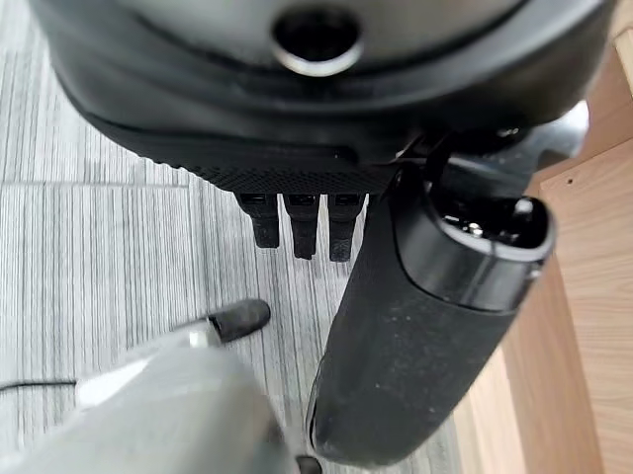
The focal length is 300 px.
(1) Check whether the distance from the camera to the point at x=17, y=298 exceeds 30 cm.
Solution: yes
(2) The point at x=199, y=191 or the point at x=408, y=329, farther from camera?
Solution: point at x=199, y=191
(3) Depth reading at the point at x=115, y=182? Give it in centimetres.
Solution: 55.6
